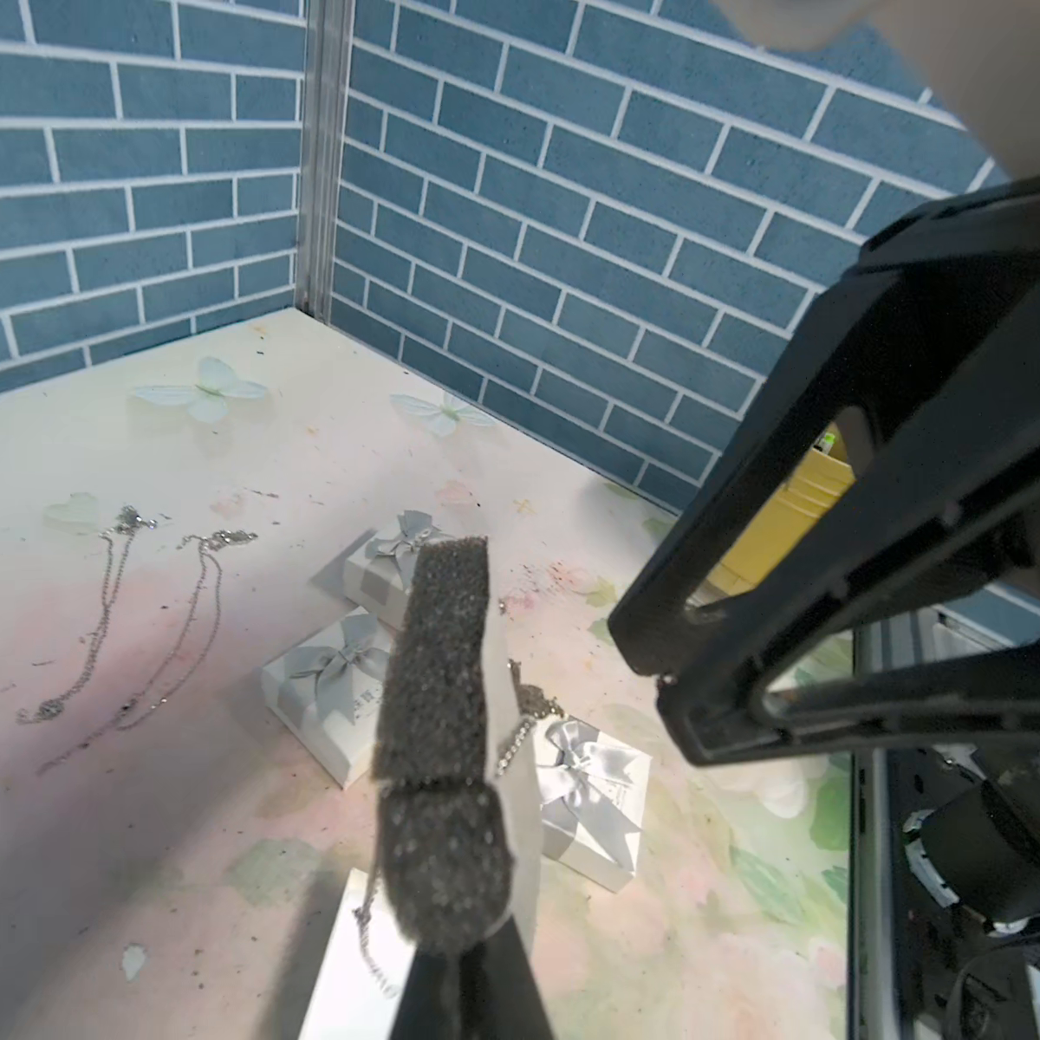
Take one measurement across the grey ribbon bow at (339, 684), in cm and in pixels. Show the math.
Real size: about 3.9 cm
Opposite edges: (316, 645), (354, 708)
Apparent size = sqrt((354 - 316)^2 + (708 - 645)^2) = 74 px
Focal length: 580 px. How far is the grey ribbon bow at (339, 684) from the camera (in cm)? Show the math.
Depth = focal length * real size / apparent size = 580 * 3.9 / 74 = 30.6 cm
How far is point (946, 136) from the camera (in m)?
0.435
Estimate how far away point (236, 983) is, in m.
0.247
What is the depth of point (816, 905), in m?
0.342
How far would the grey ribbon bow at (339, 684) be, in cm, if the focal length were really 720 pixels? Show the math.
Depth = focal length * real size / apparent size = 720 * 3.9 / 74 = 37.9 cm
